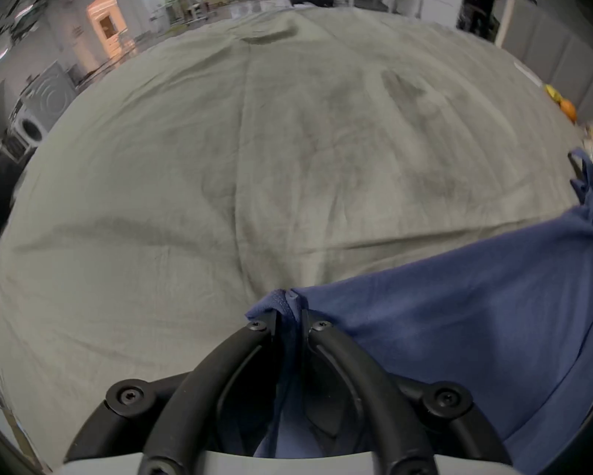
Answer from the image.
1. The spot at (245, 255) — depth?
[A] 11.0 cm
[B] 2.5 cm
[C] 5.3 cm
A
2. How much is the distance from the spot at (390, 345) to the spot at (318, 360)?
[A] 4.7 cm
[B] 6.9 cm
A
3. Can you tell how far the spot at (336, 258) is from the camera?
[A] 10.7 cm
[B] 2.7 cm
[C] 5.4 cm
[D] 1.4 cm
A
